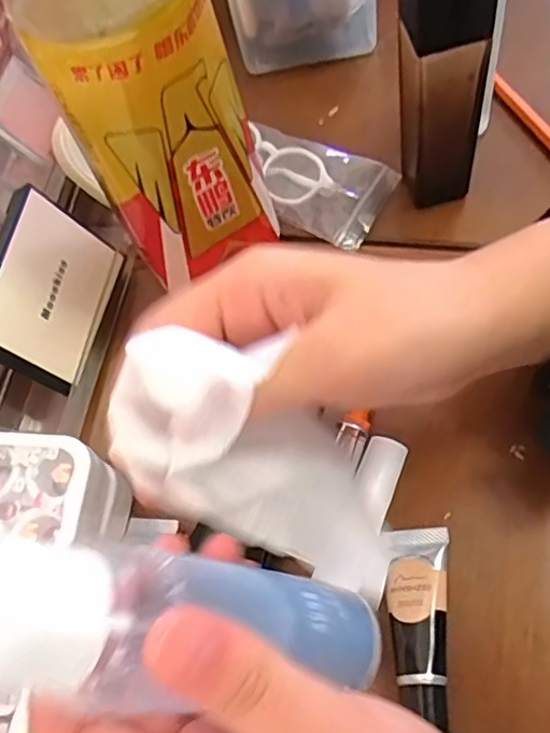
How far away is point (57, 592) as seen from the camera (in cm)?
12.8

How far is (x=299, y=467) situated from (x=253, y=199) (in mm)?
143

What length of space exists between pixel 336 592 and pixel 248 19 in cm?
35.5

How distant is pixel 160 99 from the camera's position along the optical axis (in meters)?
0.24

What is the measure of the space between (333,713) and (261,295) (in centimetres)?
12.1

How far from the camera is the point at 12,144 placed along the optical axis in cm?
34.2

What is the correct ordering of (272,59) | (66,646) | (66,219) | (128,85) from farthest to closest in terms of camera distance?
(272,59) → (66,219) → (128,85) → (66,646)

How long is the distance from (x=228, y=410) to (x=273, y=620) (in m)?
0.06

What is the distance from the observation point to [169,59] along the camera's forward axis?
228 mm

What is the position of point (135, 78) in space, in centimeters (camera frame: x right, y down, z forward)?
(-4.5, -9.3, 22.7)

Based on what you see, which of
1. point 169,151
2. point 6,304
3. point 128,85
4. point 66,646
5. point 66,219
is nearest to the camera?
point 66,646

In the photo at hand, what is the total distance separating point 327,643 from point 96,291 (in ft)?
0.72

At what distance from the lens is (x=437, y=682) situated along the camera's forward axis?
22.1cm

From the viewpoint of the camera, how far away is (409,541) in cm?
25.8

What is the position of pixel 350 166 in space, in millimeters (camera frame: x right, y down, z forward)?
(41, -105, 354)

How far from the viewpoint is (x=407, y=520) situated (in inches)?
10.38

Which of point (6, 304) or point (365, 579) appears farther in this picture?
point (6, 304)

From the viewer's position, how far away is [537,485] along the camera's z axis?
0.27 m

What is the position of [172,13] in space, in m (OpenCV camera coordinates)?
(-0.032, -0.112, 0.222)

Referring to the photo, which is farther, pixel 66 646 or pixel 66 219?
pixel 66 219

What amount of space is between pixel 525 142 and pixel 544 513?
20.8 cm

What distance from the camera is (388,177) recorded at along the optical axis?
347 mm

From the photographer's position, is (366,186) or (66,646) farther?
(366,186)
